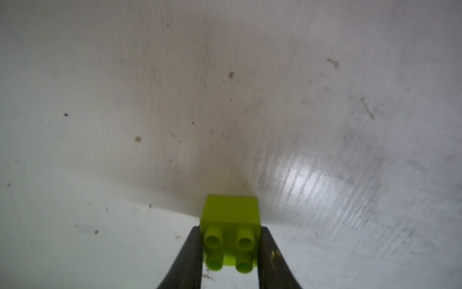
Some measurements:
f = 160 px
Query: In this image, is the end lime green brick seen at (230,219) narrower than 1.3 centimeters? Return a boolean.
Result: False
